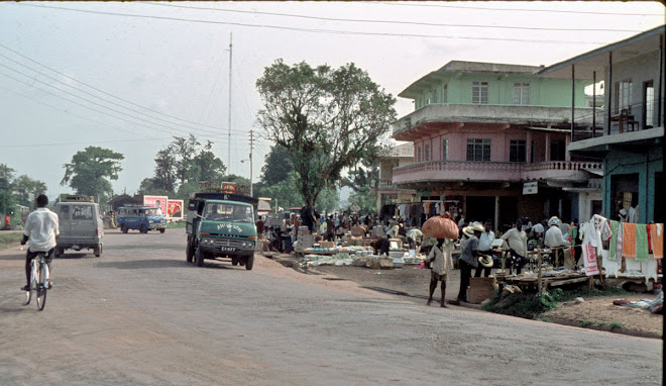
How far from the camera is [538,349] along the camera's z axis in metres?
9.27

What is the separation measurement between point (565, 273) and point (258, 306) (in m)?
7.39

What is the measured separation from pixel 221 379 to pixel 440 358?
2.82 m

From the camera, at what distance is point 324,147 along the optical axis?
127 feet

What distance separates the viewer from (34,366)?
24.5ft

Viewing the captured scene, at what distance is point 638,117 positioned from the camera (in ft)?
76.9

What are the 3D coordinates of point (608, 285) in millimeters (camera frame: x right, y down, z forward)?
(6340, 2121, 15766)

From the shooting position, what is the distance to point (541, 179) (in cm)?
3772

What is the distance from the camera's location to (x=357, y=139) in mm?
39875

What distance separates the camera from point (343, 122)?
39.3m

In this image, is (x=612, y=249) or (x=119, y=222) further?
(x=119, y=222)

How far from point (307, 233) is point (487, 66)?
16687mm

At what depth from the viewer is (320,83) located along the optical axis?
38.4 metres

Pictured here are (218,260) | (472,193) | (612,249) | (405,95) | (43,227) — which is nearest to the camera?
(43,227)

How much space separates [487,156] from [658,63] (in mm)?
17966

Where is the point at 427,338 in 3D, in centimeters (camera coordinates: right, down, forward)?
(135, 207, 982)

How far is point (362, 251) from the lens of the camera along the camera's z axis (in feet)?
95.1

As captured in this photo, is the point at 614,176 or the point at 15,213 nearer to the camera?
the point at 614,176

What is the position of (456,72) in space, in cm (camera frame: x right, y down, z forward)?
(732, -714, 4062)

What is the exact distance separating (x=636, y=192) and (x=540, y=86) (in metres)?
18.2

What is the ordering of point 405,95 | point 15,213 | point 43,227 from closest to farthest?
1. point 43,227
2. point 405,95
3. point 15,213

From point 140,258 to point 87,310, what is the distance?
14.5m

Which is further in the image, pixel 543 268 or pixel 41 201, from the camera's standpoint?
pixel 543 268
